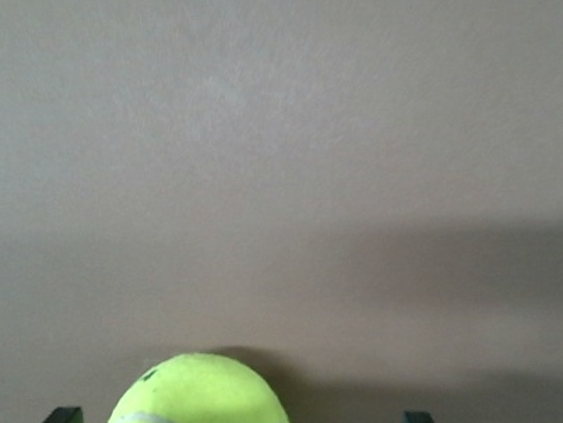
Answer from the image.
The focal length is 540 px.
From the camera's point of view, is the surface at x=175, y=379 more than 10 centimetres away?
Yes.
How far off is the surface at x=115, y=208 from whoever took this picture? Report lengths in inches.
9
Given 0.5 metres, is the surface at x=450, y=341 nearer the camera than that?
Yes.
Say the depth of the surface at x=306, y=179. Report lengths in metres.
0.20
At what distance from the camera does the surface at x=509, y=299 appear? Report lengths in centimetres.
19
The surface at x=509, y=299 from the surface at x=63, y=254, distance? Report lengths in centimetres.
18
